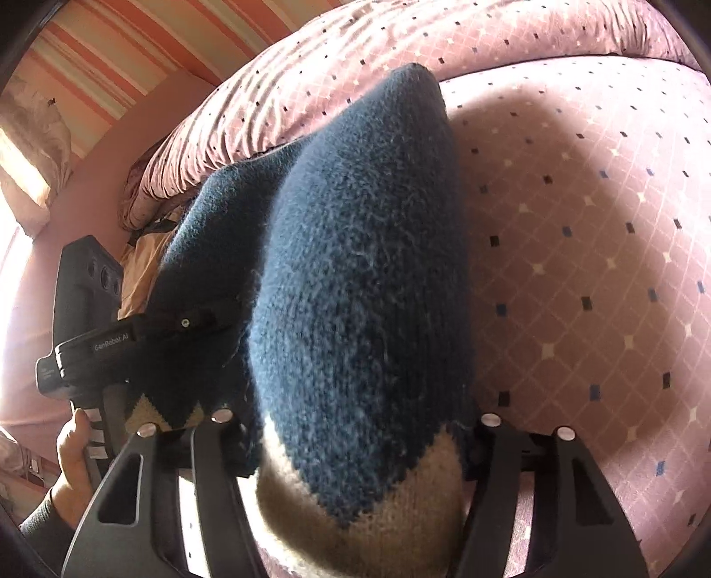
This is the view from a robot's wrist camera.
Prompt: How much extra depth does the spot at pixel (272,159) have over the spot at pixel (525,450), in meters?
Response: 0.143 m

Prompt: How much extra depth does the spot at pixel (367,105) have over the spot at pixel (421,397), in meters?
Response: 0.066 m

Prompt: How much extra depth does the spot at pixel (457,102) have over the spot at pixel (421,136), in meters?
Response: 0.142 m

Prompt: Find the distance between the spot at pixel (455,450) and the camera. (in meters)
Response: 0.062 m

